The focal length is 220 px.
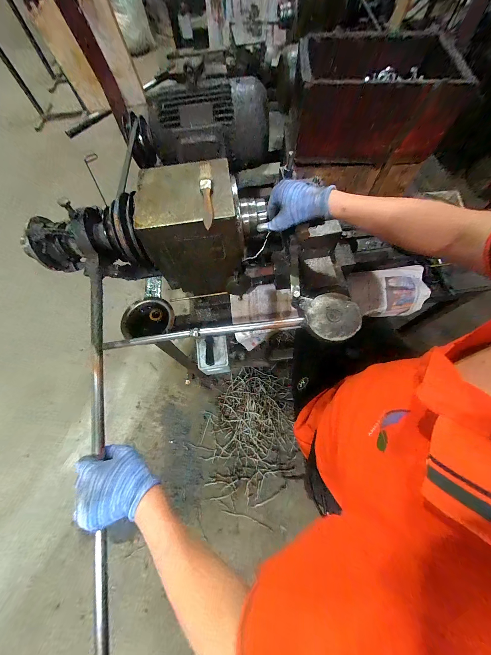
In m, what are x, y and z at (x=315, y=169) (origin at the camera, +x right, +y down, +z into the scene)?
(0.194, -0.438, 0.623)

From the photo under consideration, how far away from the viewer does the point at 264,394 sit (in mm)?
1188

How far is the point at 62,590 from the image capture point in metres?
1.04

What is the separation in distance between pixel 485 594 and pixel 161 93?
34.99 inches

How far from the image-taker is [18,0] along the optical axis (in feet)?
1.72

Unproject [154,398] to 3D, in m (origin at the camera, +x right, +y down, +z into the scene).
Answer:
(-0.517, 0.403, 1.278)

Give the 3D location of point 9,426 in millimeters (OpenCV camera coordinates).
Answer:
(-1282, 536, 1219)

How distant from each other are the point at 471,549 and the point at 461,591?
19mm

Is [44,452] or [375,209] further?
[44,452]

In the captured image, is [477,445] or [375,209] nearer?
[477,445]

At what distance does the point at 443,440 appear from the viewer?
13.1 cm

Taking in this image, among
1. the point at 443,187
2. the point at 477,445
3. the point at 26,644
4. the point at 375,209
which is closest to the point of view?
the point at 477,445

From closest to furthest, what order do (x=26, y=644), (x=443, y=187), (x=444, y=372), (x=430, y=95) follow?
1. (x=444, y=372)
2. (x=430, y=95)
3. (x=443, y=187)
4. (x=26, y=644)

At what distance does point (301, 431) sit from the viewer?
518 mm

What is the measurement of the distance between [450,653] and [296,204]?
1.498ft

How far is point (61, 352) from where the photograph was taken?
52.11 inches

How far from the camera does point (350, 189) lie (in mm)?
678

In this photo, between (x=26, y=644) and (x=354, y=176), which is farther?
(x=26, y=644)

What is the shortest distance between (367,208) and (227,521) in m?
1.30

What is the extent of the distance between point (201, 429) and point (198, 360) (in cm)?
70.0

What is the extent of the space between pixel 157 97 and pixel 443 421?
0.83 m

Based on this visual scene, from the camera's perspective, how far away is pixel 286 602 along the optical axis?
176mm

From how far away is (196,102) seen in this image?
55.0 centimetres
